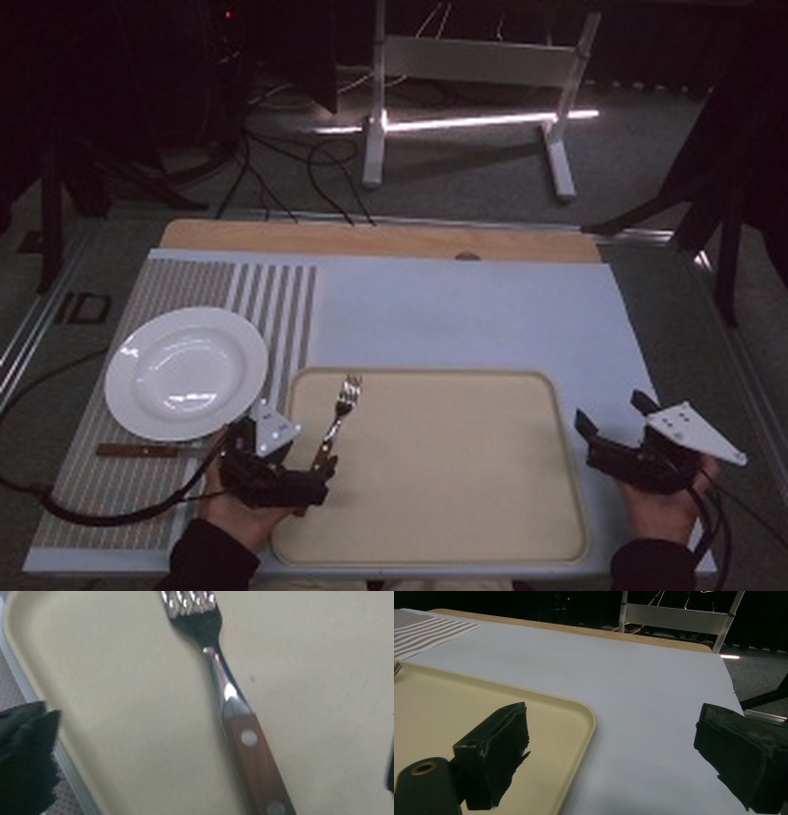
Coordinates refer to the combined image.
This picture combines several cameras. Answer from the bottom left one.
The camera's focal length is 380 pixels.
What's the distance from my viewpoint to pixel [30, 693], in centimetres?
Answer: The depth is 15.7 centimetres.
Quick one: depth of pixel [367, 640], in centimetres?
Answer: Somewhere near 17.4 centimetres.
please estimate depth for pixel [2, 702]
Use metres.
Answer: It's about 0.154 metres away.
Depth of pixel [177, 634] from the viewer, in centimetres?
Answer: That's 17.2 centimetres.
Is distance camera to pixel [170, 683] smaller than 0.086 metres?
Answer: no
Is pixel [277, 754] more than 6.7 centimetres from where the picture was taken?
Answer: yes
